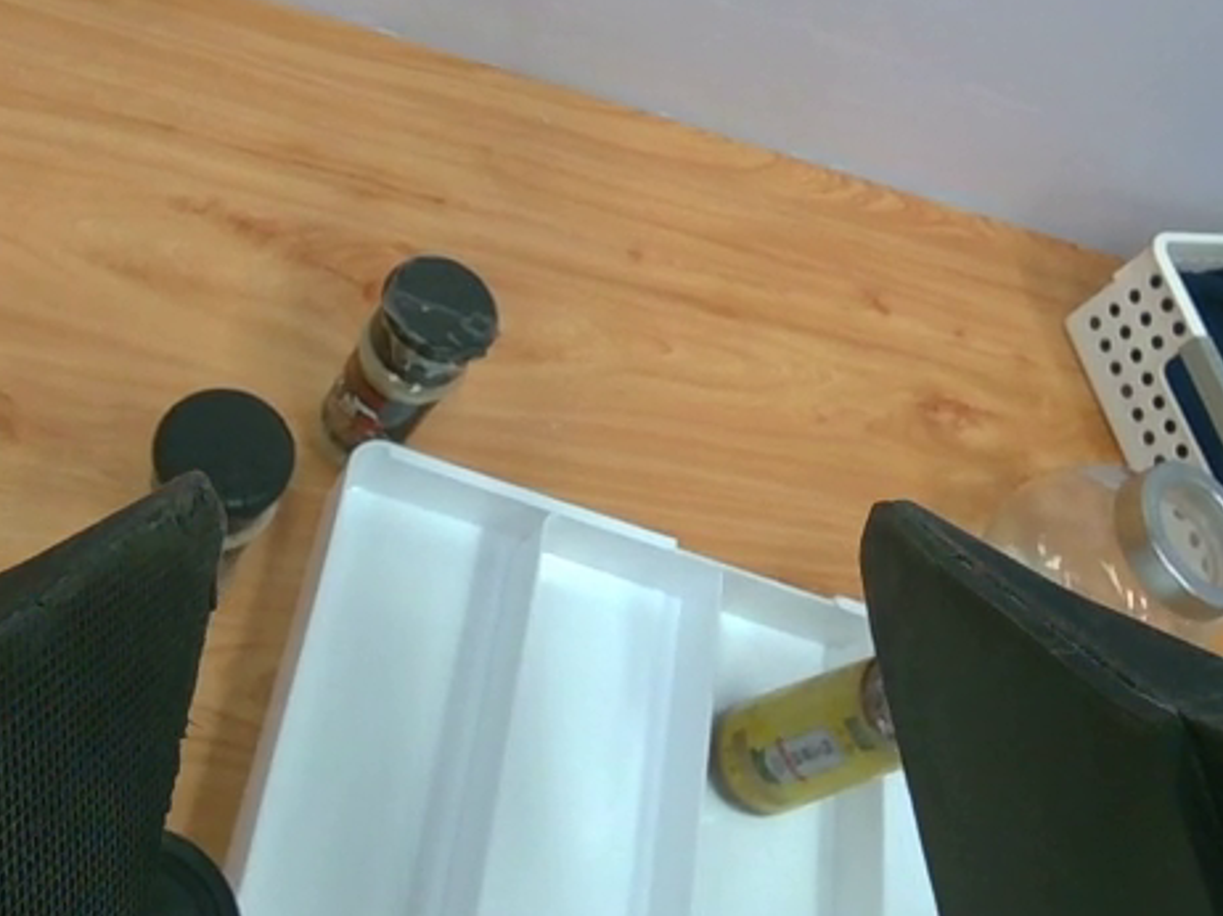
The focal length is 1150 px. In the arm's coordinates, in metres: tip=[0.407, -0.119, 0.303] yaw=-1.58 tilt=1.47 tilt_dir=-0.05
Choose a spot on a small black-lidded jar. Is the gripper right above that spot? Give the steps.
Small black-lidded jar: at (223, 432)
Spot straight below the gripper: (212, 870)
Error right in the image ≈ -0.031 m
Error up in the image ≈ 0.102 m
Image right, in the arm's axes = (cos(yaw), sin(yaw)) = (cos(-1.58), sin(-1.58)) = (-0.009, -1.000)
Image up, in the arm's axes = (-sin(yaw), cos(yaw)) = (1.000, -0.009)
Move = error right × image right + error up × image up = -0.031 × (-0.009, -1.000) + 0.102 × (1.000, -0.009) = (0.102, 0.030) m
New position = tip + move = (0.407, -0.119) + (0.102, 0.030) = (0.509, -0.089) m
Length of the move = √(0.102² + 0.030²) = 0.106 m
Lined up (within 0.02 m)? 0.106 ≥ 0.02, so no
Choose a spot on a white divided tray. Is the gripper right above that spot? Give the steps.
White divided tray: at (496, 843)
Spot straight below the gripper: (212, 870)
Error right in the image ≈ 0.099 m
Error up in the image ≈ 0.019 m
Image right, in the arm's axes = (cos(yaw), sin(yaw)) = (cos(-1.58), sin(-1.58)) = (-0.009, -1.000)
Image up, in the arm's axes = (-sin(yaw), cos(yaw)) = (1.000, -0.009)
Move = error right × image right + error up × image up = 0.099 × (-0.009, -1.000) + 0.019 × (1.000, -0.009) = (0.018, -0.099) m
New position = tip + move = (0.407, -0.119) + (0.018, -0.099) = (0.425, -0.218) m
Length of the move = √(0.018² + (-0.099)²) = 0.101 m
Lined up (within 0.02 m)? 0.101 ≥ 0.02, so no
